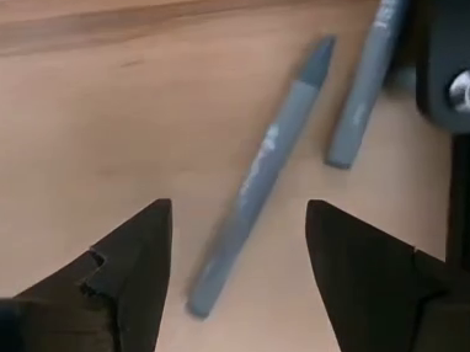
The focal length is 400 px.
The grey pen at (281, 138): does the gripper go up or down in its camera picture to point straight at it?
Options: down | up
Answer: up
Side offset from my fingertips to the grey pen at (281, 138)?
Answer: right 1.0cm
How much approach distance remains between the fingertips and the grey pen at (281, 138)?
Answer: 0.6cm
